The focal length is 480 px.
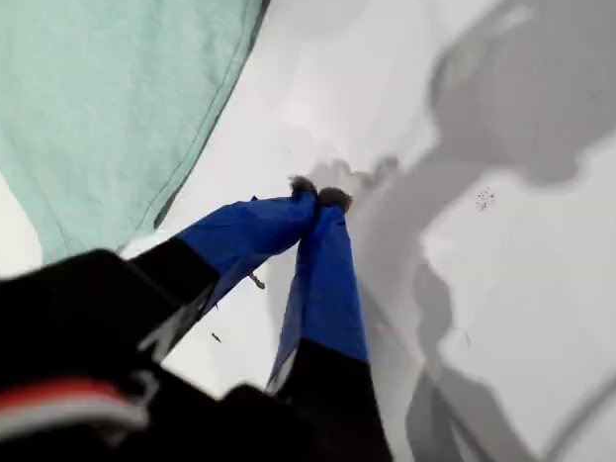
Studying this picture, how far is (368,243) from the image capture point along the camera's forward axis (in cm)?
19.0

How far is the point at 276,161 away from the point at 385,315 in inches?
3.14

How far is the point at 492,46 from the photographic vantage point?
0.159 m

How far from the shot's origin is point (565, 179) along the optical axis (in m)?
0.151

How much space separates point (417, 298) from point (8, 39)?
30.9 centimetres

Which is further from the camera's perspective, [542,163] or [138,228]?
[138,228]

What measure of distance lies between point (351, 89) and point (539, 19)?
6.7 centimetres

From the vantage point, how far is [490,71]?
6.31 inches

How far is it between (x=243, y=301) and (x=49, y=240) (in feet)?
0.532

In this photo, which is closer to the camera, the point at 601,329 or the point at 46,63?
the point at 601,329

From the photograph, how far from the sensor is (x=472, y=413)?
174 mm

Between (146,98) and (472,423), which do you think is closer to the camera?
(472,423)

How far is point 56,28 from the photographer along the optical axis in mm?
284

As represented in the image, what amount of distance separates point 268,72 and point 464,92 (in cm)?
8.4

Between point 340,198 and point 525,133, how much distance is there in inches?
2.67

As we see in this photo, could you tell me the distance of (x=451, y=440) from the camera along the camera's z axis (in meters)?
0.179

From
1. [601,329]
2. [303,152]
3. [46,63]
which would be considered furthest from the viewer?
[46,63]

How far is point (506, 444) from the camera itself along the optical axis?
168 millimetres

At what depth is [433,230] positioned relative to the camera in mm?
176

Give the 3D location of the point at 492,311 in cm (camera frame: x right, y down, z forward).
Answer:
(6.3, 2.7, 16.7)

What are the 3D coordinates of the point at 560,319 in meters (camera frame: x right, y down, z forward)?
(0.080, 0.028, 0.156)

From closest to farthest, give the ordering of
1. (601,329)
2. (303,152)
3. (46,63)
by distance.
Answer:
(601,329) < (303,152) < (46,63)

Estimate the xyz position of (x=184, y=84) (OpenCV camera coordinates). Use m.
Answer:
(-0.059, -0.070, 0.234)
